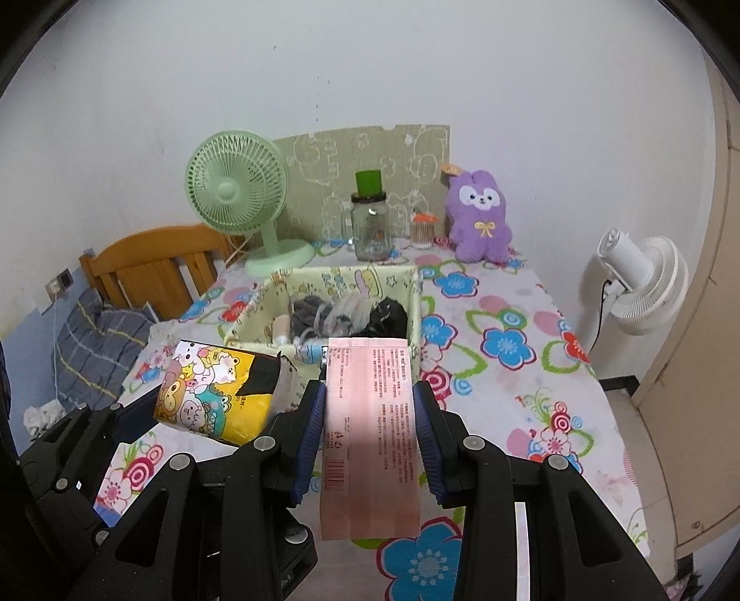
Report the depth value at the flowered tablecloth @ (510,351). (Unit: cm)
34.7 cm
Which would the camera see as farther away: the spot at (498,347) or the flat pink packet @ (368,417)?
the spot at (498,347)
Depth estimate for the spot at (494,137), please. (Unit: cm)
54.6 cm
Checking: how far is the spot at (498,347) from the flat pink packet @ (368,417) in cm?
30.2 cm
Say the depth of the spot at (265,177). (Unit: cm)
45.1 cm
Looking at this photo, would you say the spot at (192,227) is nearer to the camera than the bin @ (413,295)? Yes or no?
no
